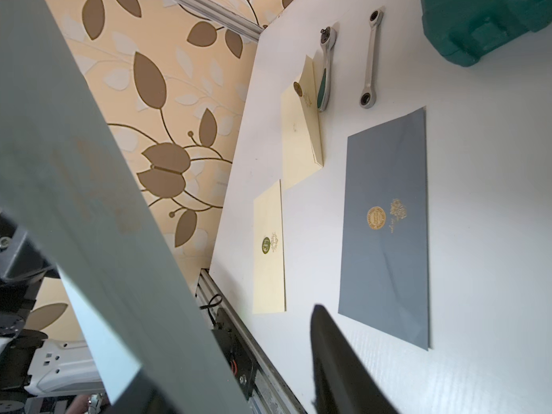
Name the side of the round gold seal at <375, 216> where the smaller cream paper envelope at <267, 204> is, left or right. left
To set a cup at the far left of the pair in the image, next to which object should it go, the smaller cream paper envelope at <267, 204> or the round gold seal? the smaller cream paper envelope
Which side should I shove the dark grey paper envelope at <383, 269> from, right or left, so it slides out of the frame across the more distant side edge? right
